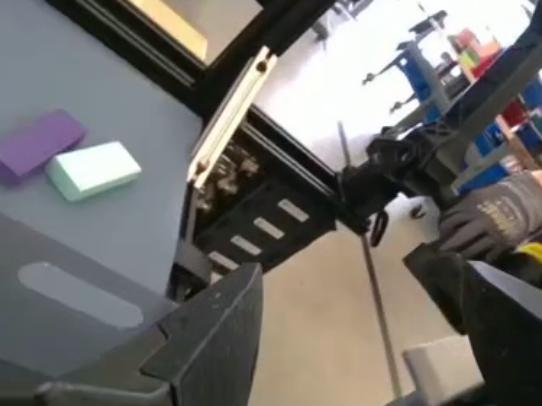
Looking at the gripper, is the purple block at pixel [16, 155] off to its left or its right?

Should be left.

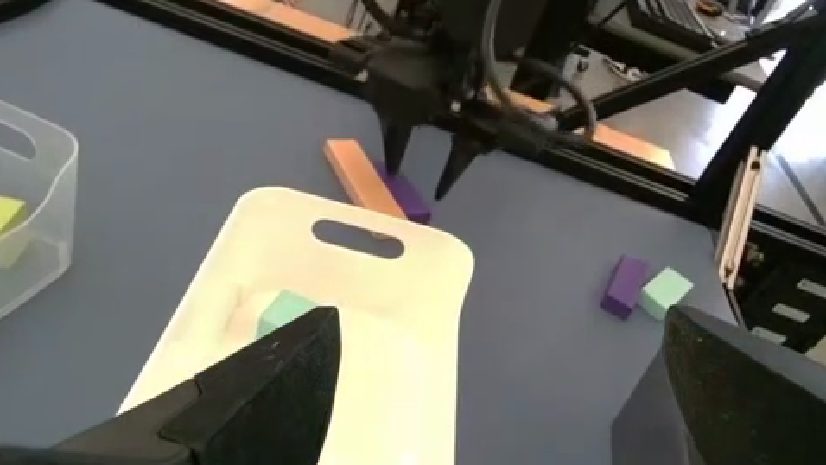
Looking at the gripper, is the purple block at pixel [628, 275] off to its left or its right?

Should be right.

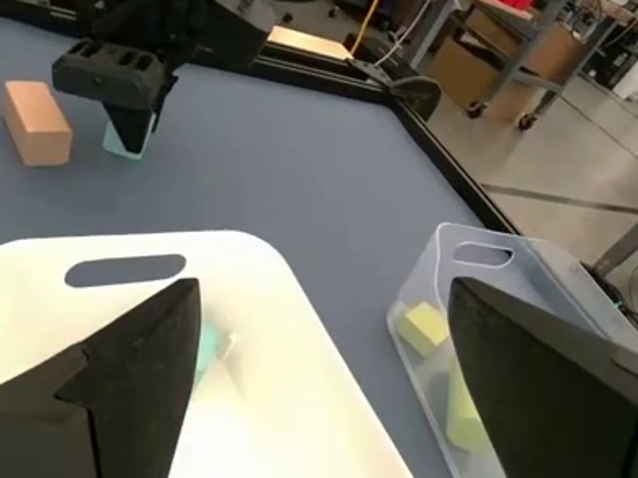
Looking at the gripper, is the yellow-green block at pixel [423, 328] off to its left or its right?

Should be right.

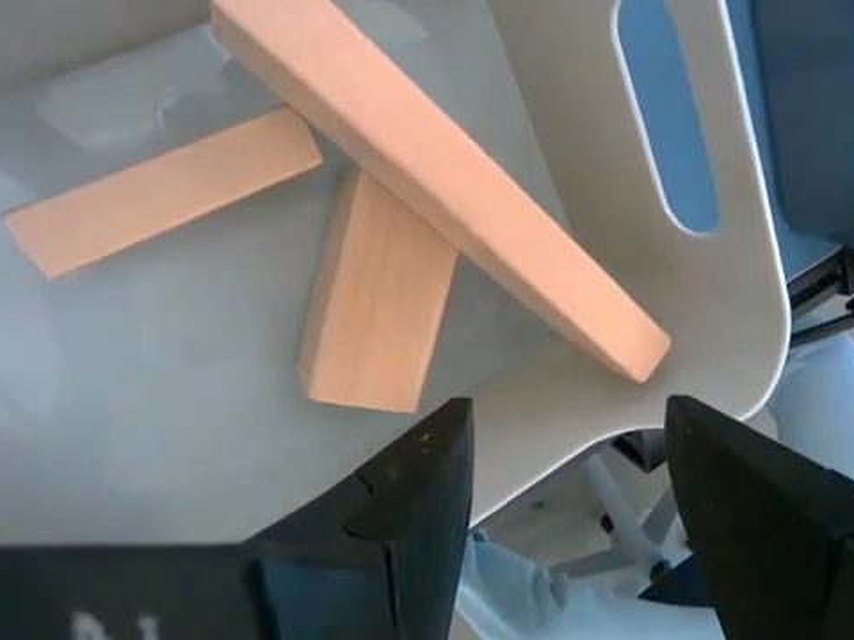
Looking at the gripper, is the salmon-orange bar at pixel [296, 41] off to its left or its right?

Should be left.

